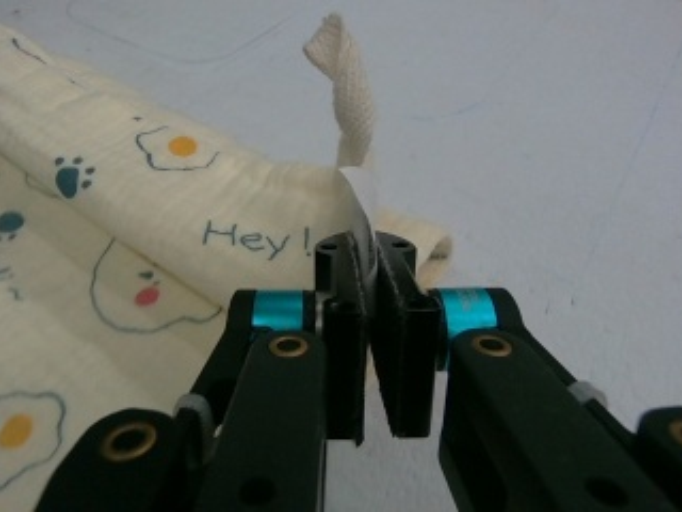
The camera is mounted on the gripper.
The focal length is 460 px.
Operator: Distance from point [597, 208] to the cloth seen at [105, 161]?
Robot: 196 mm
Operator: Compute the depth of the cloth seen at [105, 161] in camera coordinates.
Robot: 173 mm
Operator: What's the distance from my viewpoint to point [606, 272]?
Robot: 172 mm
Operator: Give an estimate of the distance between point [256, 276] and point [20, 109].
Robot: 131 mm
